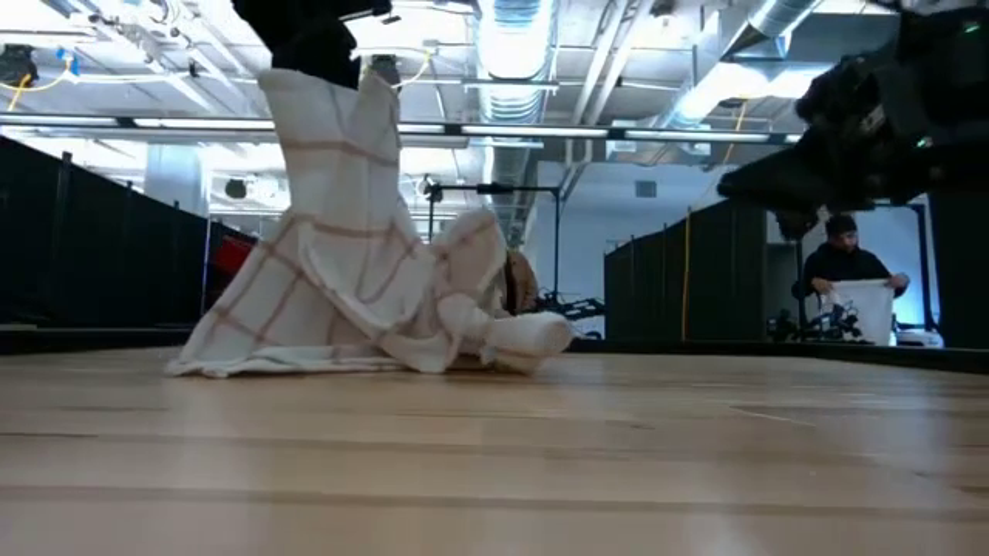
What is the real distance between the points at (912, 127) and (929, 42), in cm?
13.8
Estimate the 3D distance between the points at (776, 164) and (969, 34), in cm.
15.7
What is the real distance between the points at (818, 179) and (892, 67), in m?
0.08
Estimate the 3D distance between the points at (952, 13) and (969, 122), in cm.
8.3
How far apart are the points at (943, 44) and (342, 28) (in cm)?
43.5
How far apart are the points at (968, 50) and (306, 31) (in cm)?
46.9
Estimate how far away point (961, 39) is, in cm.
36.5
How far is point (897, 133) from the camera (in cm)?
30.2
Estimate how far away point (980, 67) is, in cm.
36.0
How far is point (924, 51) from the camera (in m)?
0.38
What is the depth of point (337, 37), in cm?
34.5
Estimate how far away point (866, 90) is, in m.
0.33
